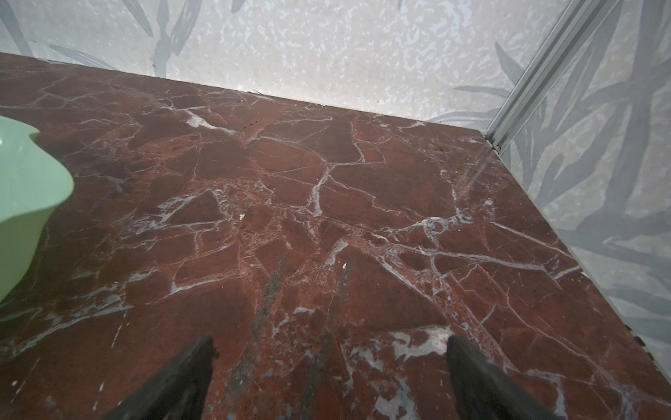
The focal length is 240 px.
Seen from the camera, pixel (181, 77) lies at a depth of 15.8 inches.
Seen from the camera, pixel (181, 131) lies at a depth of 11.3 inches.
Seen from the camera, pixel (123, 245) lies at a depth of 7.2 inches.
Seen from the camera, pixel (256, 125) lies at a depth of 12.5 inches.
